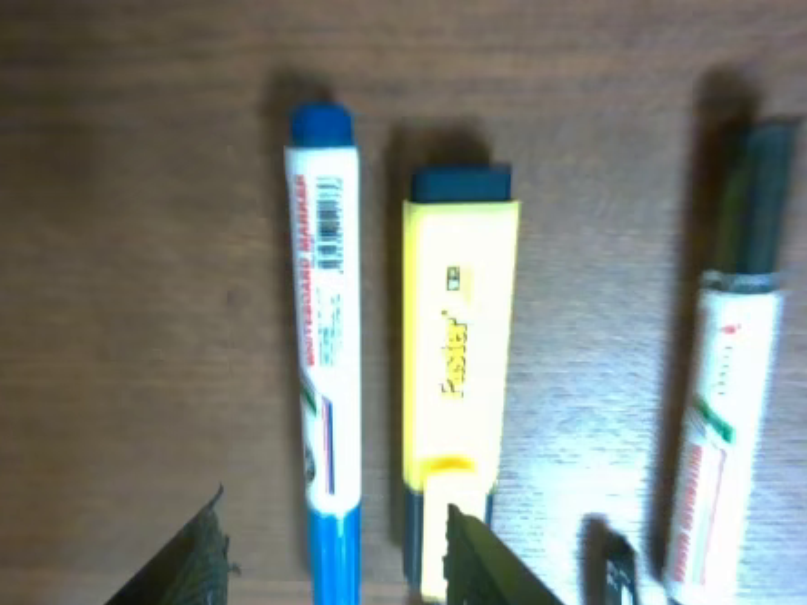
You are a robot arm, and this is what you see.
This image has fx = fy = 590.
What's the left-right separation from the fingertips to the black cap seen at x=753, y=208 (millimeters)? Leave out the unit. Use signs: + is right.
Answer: 92
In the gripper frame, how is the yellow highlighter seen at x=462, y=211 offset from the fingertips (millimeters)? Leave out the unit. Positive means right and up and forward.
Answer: (27, 40, 57)
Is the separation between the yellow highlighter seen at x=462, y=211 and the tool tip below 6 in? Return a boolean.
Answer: True
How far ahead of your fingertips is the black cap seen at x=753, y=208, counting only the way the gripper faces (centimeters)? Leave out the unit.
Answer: 5.7
